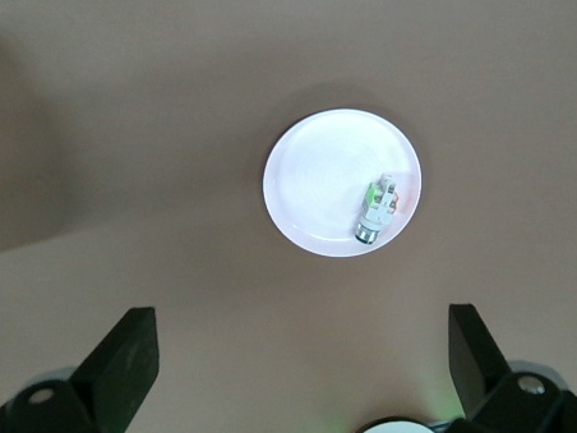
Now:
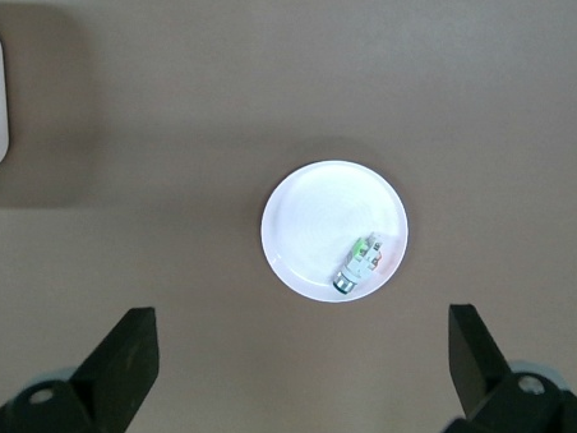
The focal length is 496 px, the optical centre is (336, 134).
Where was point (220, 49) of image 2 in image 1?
[161, 23]
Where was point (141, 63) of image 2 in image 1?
[80, 63]
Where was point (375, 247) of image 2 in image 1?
[390, 190]
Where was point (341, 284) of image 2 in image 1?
[363, 235]
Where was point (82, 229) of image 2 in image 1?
[81, 251]
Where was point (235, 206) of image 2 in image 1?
[232, 186]
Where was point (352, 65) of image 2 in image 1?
[314, 2]
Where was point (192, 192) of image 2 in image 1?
[182, 184]
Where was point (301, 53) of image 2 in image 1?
[253, 3]
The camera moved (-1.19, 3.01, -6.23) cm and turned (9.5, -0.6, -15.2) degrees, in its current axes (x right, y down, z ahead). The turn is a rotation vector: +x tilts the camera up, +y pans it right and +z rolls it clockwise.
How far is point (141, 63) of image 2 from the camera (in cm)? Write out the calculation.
Same point in image 1: (80, 63)
Lens distortion: small
With the camera's turn undone = (80, 63) rotated by (-9.5, 0.6, 15.2) degrees = (108, 83)
Disparity in x = 108 − 141 = -33 px
Pixels from centre = 108 − 336 = -228 px
Depth = (focal length × move right − pixels from centre × move ahead) ÷ disparity = (496 × (-1.19) − (-228) × (-6.23)) ÷ (-33) = (-590.24 − 1420.44) ÷ (-33) = -2010.68 ÷ (-33) = 60.9 cm
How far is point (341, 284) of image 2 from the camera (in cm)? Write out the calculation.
Same point in image 1: (363, 235)
Lens distortion: small
With the camera's turn undone = (363, 235) rotated by (-9.5, 0.6, 15.2) degrees = (330, 328)
Disparity in y = 328 − 284 = 44 px
Pixels from centre = 328 − 134 = 194 px
Depth = (focal length × move down − pixels from centre × move ahead) ÷ disparity = (496 × 3.01 − 194 × (-6.23)) ÷ 44 = (1492.96 − (-1208.62)) ÷ 44 = 2701.58 ÷ 44 = 61.4 cm
